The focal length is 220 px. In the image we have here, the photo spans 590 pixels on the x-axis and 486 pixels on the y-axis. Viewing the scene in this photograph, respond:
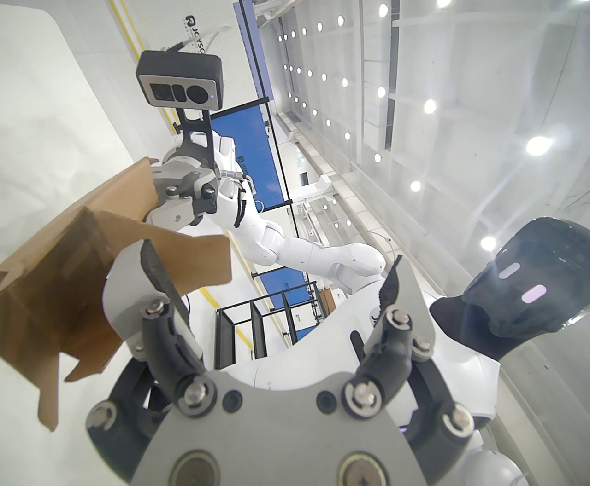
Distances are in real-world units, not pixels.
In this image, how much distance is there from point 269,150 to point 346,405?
3.146 metres

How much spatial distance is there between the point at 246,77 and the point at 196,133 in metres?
2.735

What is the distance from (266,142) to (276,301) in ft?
7.773

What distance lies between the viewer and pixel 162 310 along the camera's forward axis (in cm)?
7.7

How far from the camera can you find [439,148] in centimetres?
335.3

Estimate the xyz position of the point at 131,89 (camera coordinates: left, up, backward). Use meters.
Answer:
(1.331, 1.393, -1.848)

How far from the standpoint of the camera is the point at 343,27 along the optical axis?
4.145 meters

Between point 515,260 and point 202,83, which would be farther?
point 515,260

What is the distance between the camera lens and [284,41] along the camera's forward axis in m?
5.641

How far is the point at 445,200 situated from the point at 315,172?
3.539 meters

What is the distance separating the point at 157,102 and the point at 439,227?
15.475ft

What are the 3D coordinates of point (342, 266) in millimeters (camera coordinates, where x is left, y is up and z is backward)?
(-167, -54, -607)

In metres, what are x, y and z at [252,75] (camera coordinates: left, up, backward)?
(0.325, 1.885, -2.354)

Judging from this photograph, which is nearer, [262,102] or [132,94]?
[132,94]

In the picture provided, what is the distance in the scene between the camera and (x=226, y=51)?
2182 millimetres

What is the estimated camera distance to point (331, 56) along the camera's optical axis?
4.842m

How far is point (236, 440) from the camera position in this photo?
0.167 feet

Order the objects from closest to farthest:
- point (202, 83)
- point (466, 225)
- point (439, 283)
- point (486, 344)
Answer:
point (202, 83) → point (486, 344) → point (466, 225) → point (439, 283)

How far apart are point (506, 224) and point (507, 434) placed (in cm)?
296.7

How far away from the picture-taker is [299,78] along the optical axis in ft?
20.026

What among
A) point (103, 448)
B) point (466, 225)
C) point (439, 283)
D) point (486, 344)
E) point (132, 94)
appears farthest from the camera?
point (439, 283)

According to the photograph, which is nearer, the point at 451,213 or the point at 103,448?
the point at 103,448

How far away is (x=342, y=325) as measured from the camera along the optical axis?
17.70 inches
